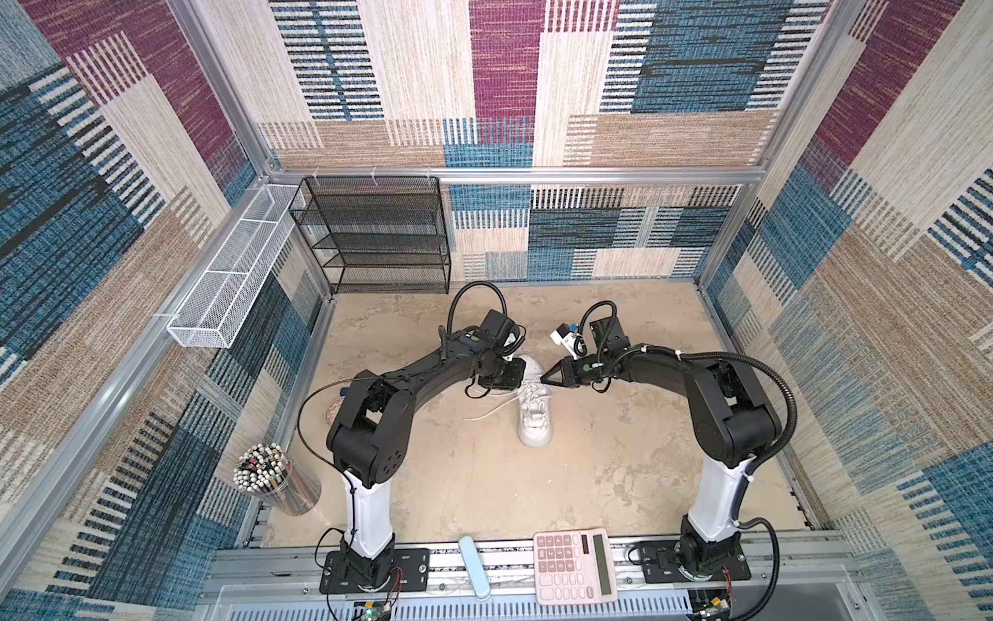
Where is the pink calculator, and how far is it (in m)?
(583, 559), 0.739 m
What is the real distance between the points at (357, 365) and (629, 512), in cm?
74.8
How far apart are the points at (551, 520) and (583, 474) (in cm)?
12.1
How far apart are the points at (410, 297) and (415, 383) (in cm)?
69.0
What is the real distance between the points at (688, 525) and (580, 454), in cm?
26.8
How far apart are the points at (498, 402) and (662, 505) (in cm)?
41.9
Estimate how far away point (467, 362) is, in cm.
65.9
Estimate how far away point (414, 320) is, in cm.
114.0
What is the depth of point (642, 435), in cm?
91.5
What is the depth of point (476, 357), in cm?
67.5
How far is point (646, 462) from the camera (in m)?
0.879
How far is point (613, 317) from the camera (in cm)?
82.2
